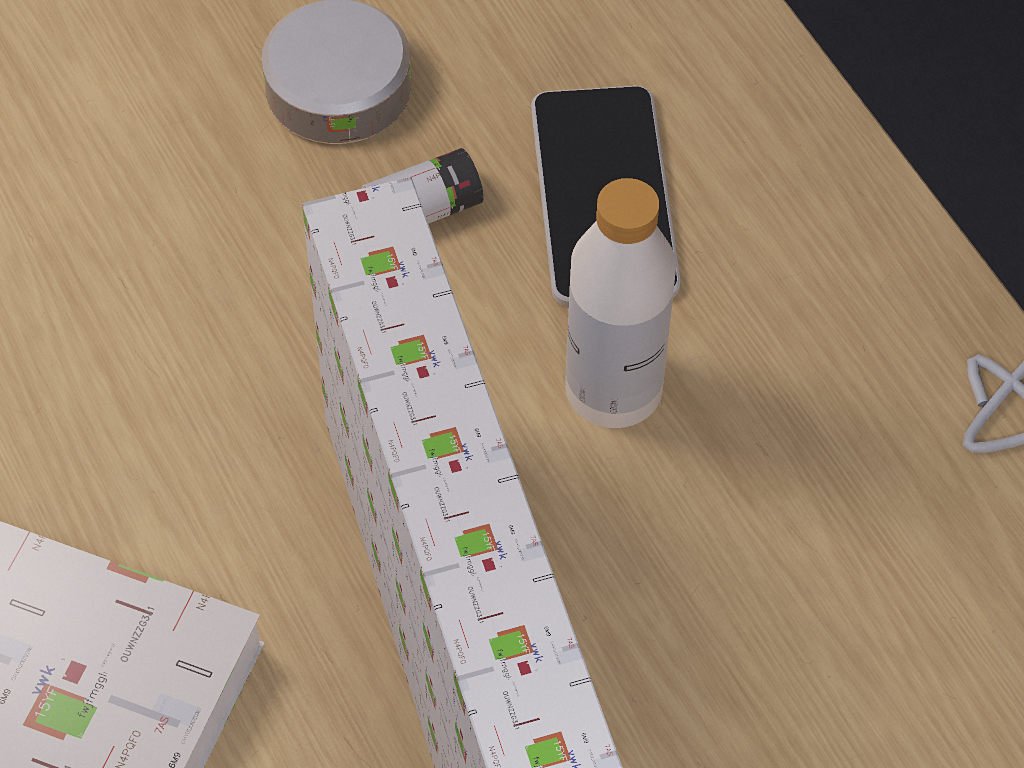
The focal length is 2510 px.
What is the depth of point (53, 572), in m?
1.257
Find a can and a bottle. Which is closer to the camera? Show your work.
Can: pixel (337, 71), depth ≈ 142.4 cm
Bottle: pixel (620, 309), depth ≈ 124.4 cm
Compare the depths: 124.4 < 142.4
Closer: bottle
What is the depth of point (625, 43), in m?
1.481
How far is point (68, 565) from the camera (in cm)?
125.9
